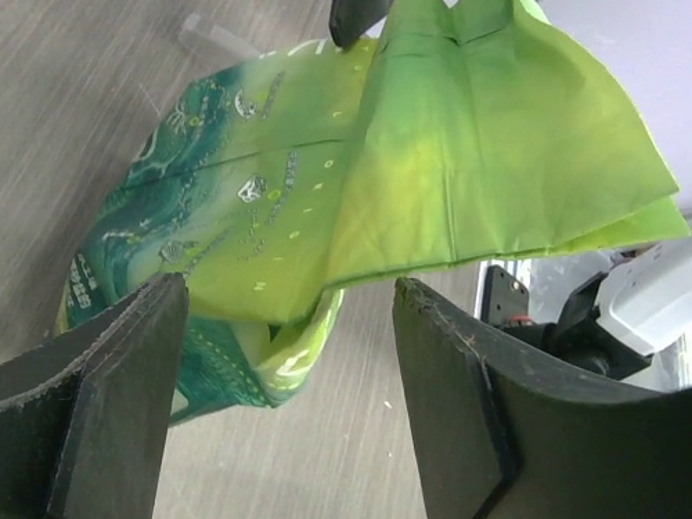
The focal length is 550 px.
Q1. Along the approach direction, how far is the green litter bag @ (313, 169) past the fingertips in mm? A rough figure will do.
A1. about 69 millimetres

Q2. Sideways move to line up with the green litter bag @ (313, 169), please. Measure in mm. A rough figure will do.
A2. right: 9 millimetres

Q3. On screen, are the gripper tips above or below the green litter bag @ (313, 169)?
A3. below

